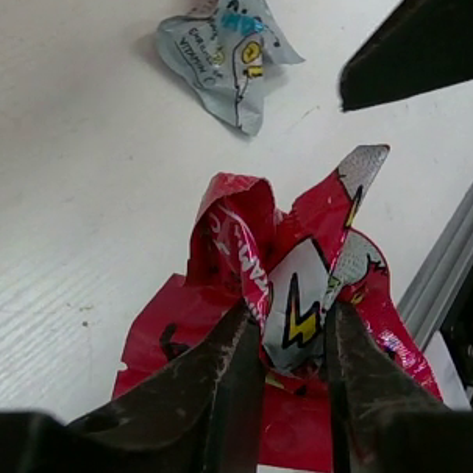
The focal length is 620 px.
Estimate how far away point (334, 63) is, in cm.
42.7
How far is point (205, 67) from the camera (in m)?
0.318
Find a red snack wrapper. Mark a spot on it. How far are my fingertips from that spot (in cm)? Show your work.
Where the fingertips would meet: pixel (297, 313), depth ≈ 14.9 cm
Red snack wrapper: pixel (302, 261), depth ≈ 13.2 cm
Ahead = object depth − fingertip depth = 13.2 − 14.9 = -1.7 cm
Right of the fingertips ≈ 0.2 cm
Down from the fingertips ≈ -1.3 cm
Straight-line distance = √(ahead² + right² + down²) = √((-1.7)² + 0.2² + (-1.3)²) = 2.1 cm
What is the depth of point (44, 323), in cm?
25.1
